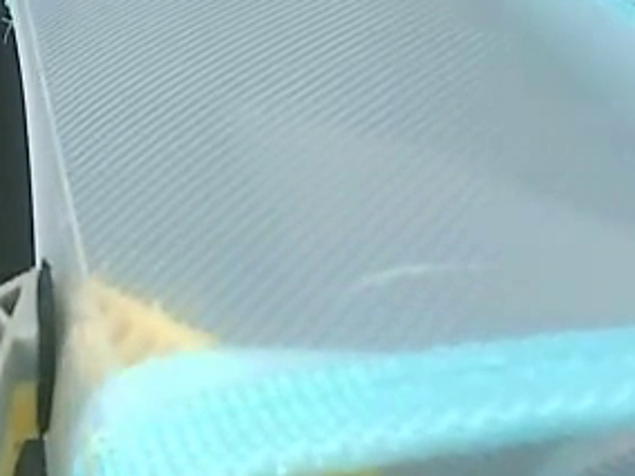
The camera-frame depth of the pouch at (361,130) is 9.3 inches.
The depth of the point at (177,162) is 8.8 inches.
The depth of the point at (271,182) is 8.9 inches.
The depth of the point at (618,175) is 9.6 inches.
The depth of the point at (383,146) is 9.3 inches.
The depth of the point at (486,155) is 9.4 inches.
